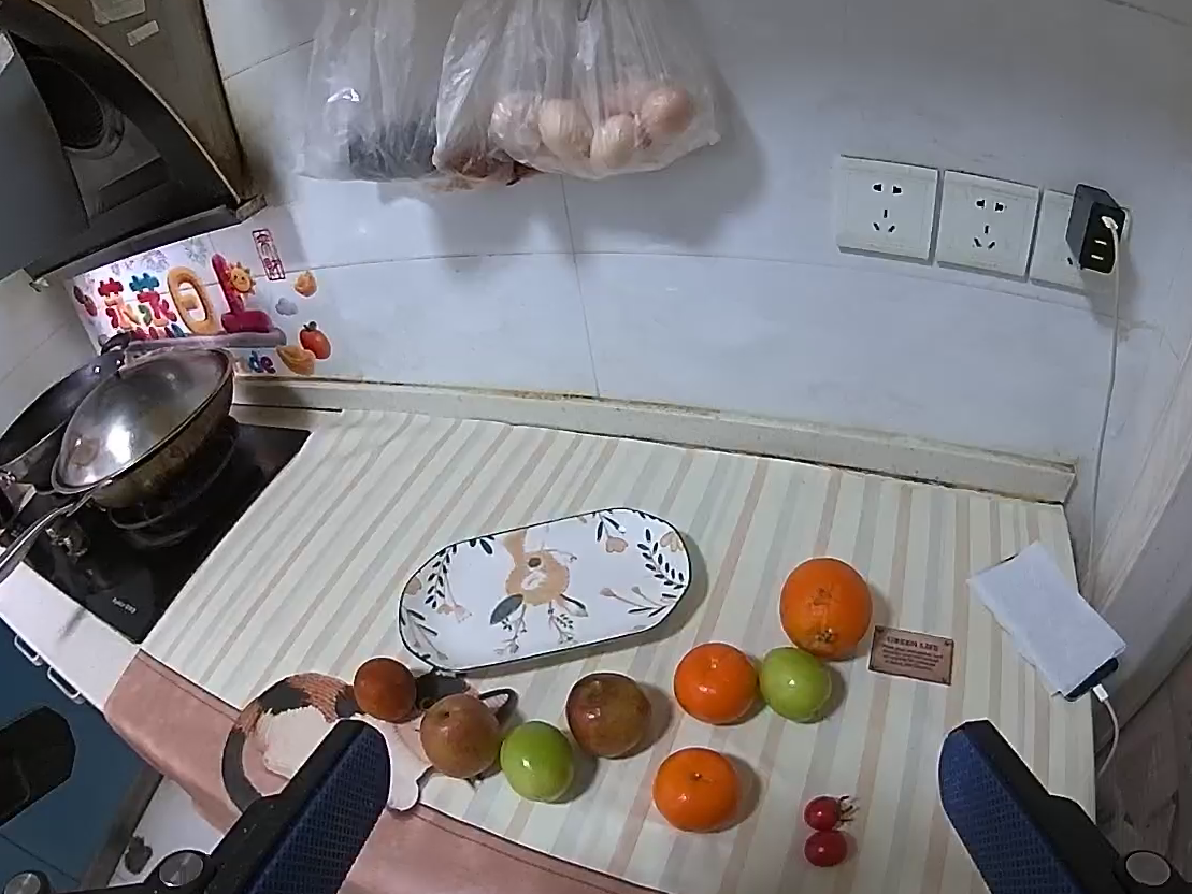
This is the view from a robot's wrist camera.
Question: Which is the more compact object in reality, the oval floral plate at column 605, row 574 or the large orange at column 827, row 599?
Answer: large orange

Question: left or right: which way does the oval floral plate at column 605, row 574 go to reach the small brown plaque?
Answer: right

Question: one word, left or right: which side of the oval floral plate at column 605, row 574 is the large orange at column 827, row 599 on in the picture?
Answer: right

